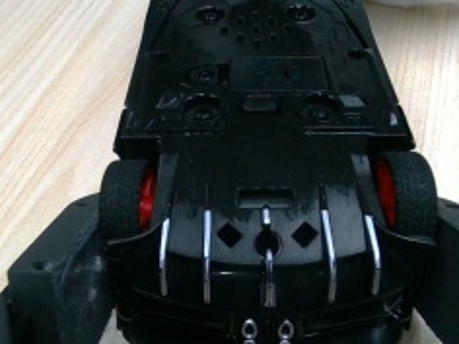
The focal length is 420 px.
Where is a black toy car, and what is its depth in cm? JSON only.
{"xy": [271, 201], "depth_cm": 7.5}
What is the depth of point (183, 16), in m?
0.115
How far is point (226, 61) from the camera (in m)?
0.100
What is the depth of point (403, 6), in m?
0.165
